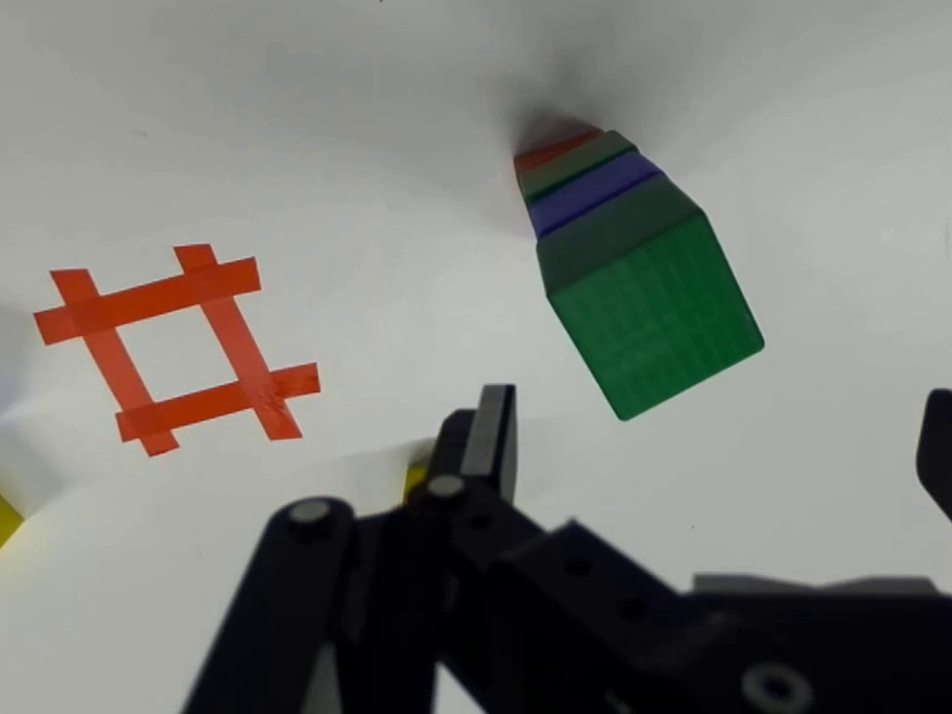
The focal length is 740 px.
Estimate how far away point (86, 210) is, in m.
0.374
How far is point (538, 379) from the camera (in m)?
0.442
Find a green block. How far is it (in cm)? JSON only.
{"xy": [647, 299], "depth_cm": 20.8}
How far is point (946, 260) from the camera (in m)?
0.446
